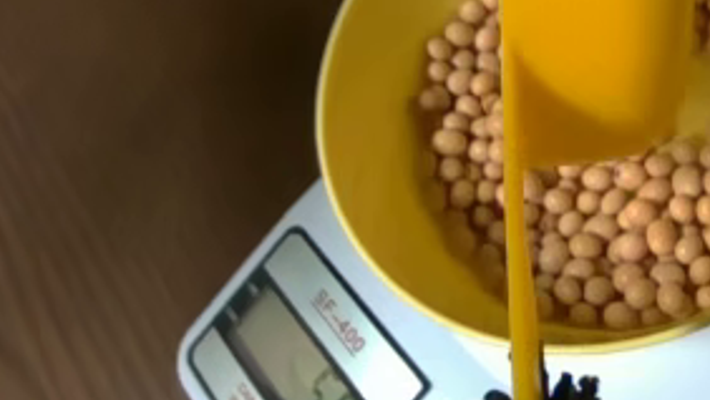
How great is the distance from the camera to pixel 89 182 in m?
0.332

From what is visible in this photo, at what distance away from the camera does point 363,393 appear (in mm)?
225

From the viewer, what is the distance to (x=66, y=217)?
331 mm

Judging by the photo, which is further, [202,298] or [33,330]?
[33,330]

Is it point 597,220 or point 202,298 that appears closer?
point 597,220

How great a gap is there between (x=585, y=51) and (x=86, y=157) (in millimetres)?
253

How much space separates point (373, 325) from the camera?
0.747 ft

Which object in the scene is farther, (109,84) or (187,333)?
(109,84)

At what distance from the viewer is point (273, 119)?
29.9 centimetres

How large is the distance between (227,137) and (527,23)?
196mm

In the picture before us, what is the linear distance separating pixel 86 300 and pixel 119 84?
8.6 cm

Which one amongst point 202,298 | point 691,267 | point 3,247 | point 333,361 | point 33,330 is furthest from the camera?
point 3,247

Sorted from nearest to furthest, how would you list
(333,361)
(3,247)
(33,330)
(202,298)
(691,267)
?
(691,267), (333,361), (202,298), (33,330), (3,247)

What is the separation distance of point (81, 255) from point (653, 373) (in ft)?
0.723

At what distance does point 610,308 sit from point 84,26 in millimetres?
274

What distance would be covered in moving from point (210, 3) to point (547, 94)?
0.762 ft

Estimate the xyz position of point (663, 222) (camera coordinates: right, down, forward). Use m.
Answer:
(0.067, 0.005, 0.168)

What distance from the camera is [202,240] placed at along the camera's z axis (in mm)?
296

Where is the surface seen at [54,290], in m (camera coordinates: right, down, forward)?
(-0.105, 0.033, 0.322)

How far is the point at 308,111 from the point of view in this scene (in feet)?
0.959

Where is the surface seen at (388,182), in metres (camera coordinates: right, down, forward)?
(0.008, -0.004, 0.185)

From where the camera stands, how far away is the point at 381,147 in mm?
188

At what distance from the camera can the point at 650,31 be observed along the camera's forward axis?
0.399 ft
